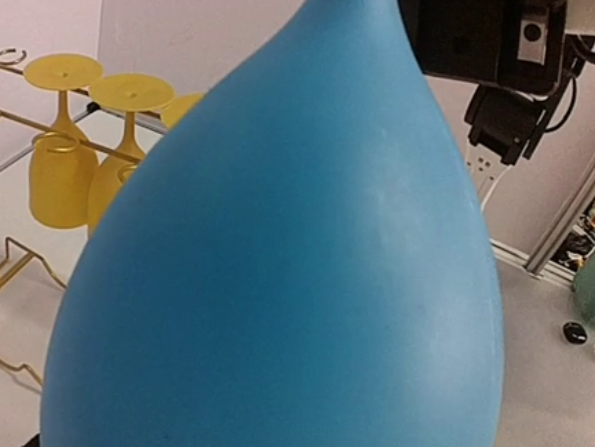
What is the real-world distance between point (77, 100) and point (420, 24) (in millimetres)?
982

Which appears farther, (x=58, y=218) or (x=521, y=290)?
(x=521, y=290)

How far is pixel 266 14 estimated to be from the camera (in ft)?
2.652

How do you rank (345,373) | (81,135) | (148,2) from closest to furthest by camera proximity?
(345,373), (81,135), (148,2)

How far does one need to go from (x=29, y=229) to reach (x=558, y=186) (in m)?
0.967

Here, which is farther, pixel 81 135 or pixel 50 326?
pixel 50 326

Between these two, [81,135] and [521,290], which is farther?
[521,290]

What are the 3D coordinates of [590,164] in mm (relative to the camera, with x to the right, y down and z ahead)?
(578, -112, 800)

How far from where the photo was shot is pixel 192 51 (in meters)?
0.884

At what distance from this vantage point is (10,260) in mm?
597

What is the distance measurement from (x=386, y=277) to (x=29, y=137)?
953 mm

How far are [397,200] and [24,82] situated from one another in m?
0.899

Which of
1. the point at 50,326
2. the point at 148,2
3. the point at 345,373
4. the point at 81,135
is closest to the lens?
the point at 345,373

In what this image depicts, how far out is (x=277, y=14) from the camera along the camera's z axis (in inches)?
31.65

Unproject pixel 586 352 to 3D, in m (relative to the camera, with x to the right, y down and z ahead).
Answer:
(0.574, 0.249, 0.788)

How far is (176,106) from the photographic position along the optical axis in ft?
1.229

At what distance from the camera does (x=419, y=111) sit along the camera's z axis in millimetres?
65

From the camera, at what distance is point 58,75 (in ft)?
1.218

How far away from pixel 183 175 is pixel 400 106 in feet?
0.102

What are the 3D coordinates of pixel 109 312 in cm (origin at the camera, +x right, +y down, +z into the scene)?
(-2.5, 1.2, 5.9)

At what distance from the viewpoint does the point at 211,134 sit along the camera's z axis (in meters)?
0.062

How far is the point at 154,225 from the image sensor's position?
0.059m

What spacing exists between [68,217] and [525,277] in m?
0.866
